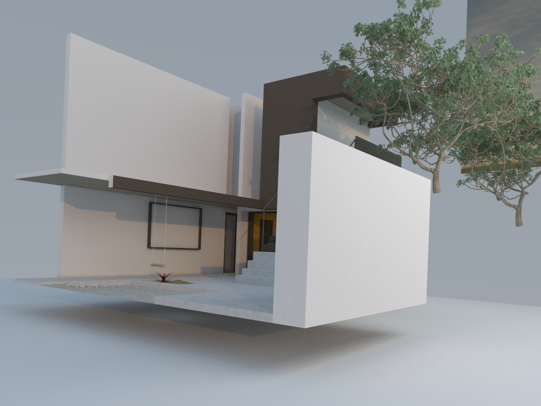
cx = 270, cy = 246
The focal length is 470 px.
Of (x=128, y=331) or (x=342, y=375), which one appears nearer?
(x=342, y=375)

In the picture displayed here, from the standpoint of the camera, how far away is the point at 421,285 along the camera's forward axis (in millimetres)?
8671

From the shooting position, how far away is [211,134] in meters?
14.9

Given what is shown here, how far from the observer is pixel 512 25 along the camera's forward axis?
20.9 metres

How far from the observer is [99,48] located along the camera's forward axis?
11.7 m

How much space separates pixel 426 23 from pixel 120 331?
8050 mm

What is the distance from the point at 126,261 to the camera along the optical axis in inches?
491

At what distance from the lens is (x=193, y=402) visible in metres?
4.71

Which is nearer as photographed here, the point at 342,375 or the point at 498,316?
the point at 342,375

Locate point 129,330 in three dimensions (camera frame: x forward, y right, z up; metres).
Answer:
(8.39, -2.54, -1.50)

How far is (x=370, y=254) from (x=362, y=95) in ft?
16.6

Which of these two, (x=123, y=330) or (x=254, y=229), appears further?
(x=254, y=229)

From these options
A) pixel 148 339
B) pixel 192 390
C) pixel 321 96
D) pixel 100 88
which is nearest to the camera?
pixel 192 390

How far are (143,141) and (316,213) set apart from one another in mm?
8532

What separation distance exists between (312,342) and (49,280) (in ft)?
19.3

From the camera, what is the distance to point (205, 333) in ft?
27.4

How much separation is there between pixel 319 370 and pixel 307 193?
7.65 ft

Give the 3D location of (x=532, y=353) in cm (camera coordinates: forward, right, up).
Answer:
(776, 436, -177)

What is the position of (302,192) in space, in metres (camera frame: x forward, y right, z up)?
(5.64, 0.39, 0.66)

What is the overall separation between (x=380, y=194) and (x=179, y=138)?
8.34 m

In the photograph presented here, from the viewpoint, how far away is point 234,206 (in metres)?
15.1

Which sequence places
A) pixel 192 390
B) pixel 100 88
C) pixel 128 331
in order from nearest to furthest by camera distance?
1. pixel 192 390
2. pixel 128 331
3. pixel 100 88

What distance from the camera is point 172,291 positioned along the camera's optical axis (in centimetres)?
939
